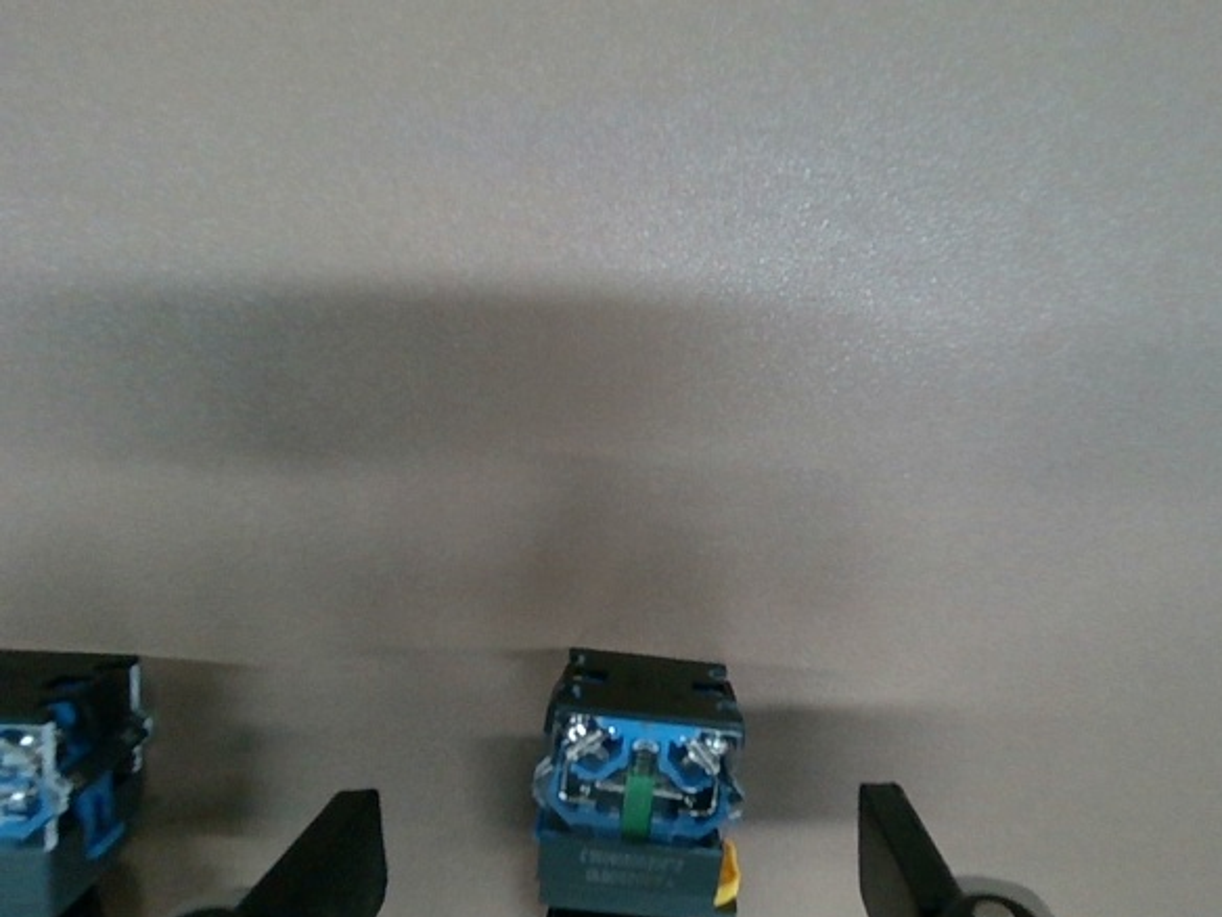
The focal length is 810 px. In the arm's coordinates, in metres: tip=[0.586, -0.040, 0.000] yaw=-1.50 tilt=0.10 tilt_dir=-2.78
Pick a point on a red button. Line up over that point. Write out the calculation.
Red button: pixel (639, 786)
Spot straight below the gripper: (621, 800)
Gap right in the image ≈ 0.004 m
Gap up in the image ≈ 0.016 m
Image right, in the arm's axes = (cos(yaw), sin(yaw)) = (cos(-1.50), sin(-1.50)) = (0.071, -0.997)
Image up, in the arm's axes = (-sin(yaw), cos(yaw)) = (0.997, 0.071)
Move = gap right * image right + gap up * image up = 0.004 * (0.071, -0.997) + 0.016 * (0.997, 0.071) = (0.016, -0.003) m
New position = tip + move = (0.586, -0.040) + (0.016, -0.003) = (0.602, -0.043) m
Distance to move = sqrt(0.016^2 + (-0.003)^2) = 0.016 m
Already lined up (within 0.02 m)? 0.016 < 0.02, so yes
